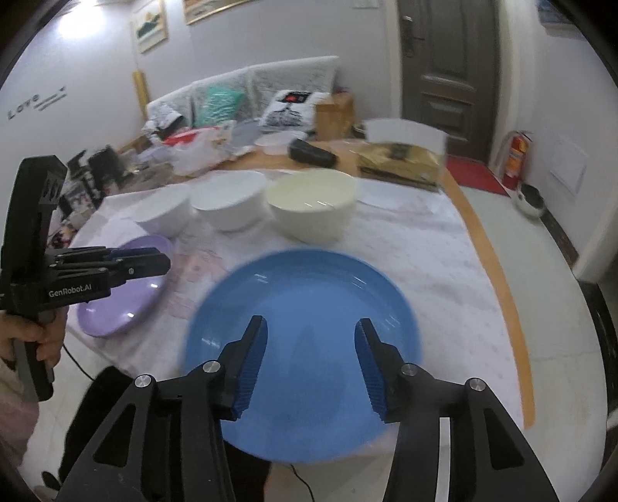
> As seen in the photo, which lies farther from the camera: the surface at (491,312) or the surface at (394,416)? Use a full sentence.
In this photo, of the surface at (491,312) and the surface at (394,416), the more distant one is the surface at (491,312).
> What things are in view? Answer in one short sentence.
There are blue and purple plates, several bowls, a table, two black grippers, a hand, cushions, a door and a fire extinguisher.
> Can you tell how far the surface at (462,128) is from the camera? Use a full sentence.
Seen from the camera, the surface at (462,128) lies at a depth of 146.8 cm.
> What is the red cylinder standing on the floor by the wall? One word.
Extinguisher
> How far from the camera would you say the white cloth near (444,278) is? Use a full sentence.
From the viewpoint of this photo, the white cloth near (444,278) is 24.8 cm away.
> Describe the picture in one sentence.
A black two-fingered gripper is held over a large blue plate on a cluttered table with a white covering, while a hand holds another gripper at the left.
